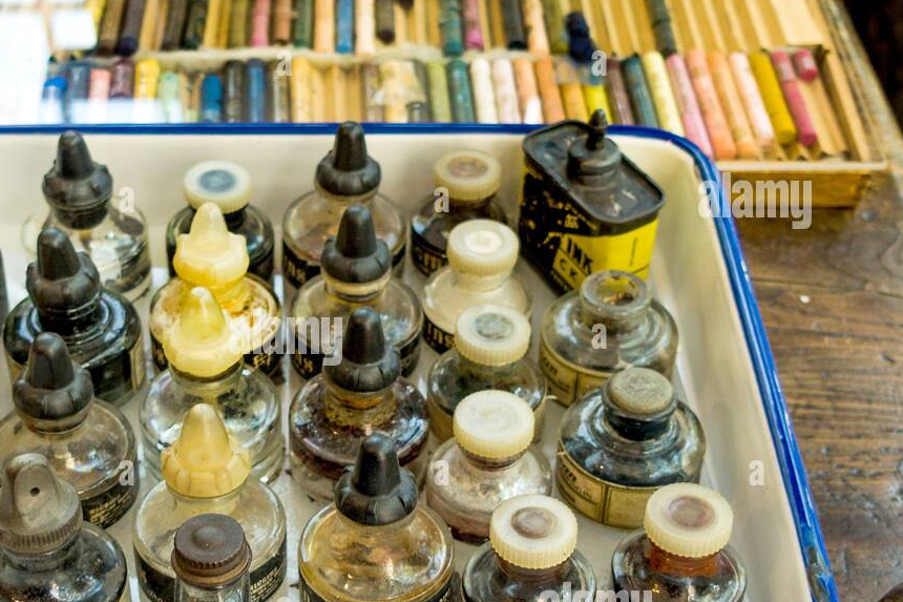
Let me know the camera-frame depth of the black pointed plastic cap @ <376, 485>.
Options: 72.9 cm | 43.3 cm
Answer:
72.9 cm
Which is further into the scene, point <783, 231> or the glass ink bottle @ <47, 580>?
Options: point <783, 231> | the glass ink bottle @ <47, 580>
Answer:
point <783, 231>
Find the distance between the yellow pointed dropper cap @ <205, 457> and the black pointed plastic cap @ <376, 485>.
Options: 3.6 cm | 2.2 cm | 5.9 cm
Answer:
5.9 cm
